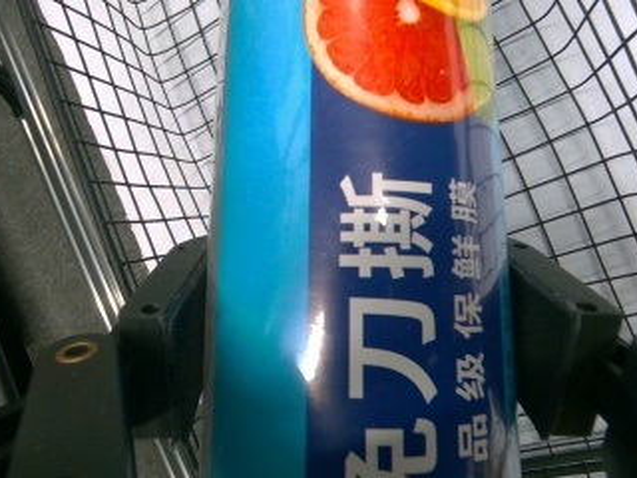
Query: Camera distance of the long blue box @ (359,239)?
Result: Estimated at 2.5 inches.
Query: What is the Euclidean distance between the surface at (72,58) and the long blue box @ (359,239)?
Result: Just about 5.1 inches.
Query: Report the depth value at the surface at (413,220).
Result: The camera is 2.5 inches from the surface at (413,220).
Query: What's the camera-distance offset of the surface at (200,228) beyond the surface at (72,58)?
Result: Roughly 1.5 inches.
Query: Please report the distance between the lens and the surface at (337,359).
Result: Close to 2.4 inches.
Query: depth from camera for the surface at (297,387)
Result: That's 2.4 inches.
